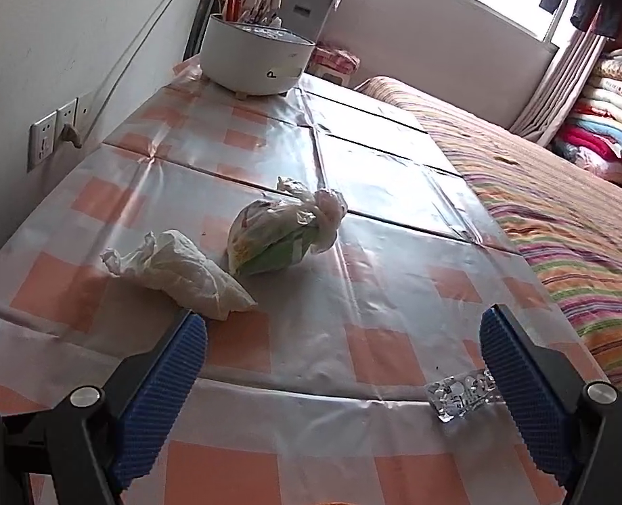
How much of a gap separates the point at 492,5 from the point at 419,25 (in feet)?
1.991

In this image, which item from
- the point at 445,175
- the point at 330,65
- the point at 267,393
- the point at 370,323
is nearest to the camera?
the point at 267,393

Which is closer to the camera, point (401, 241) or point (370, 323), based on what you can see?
point (370, 323)

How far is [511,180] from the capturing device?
2.835 ft

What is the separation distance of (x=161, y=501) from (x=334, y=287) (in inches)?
8.78

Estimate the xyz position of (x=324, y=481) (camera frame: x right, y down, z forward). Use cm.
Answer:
(0.5, 12.3, 19.8)

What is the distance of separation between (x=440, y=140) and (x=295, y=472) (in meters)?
0.927

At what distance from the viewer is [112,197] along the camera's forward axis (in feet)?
1.075

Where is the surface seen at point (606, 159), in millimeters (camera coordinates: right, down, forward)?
(1910, -548, 2148)

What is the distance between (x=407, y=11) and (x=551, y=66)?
3.911 feet

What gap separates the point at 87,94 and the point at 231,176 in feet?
1.823

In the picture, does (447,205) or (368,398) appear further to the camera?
(447,205)

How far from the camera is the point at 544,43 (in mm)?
2467

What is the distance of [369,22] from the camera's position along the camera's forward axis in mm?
2399

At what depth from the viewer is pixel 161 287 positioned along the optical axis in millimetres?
250

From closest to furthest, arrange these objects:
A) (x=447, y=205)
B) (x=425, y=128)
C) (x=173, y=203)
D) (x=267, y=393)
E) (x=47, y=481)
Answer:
(x=47, y=481) → (x=267, y=393) → (x=173, y=203) → (x=447, y=205) → (x=425, y=128)

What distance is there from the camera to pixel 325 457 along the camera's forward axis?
21.2 centimetres

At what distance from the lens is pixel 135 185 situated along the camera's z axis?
35.5 cm

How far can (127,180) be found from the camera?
1.166ft

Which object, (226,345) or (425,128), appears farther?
(425,128)

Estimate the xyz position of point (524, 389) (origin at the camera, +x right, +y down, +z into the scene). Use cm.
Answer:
(5.1, 3.5, 8.8)

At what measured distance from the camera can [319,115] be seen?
29.08 inches

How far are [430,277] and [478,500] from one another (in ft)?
0.792
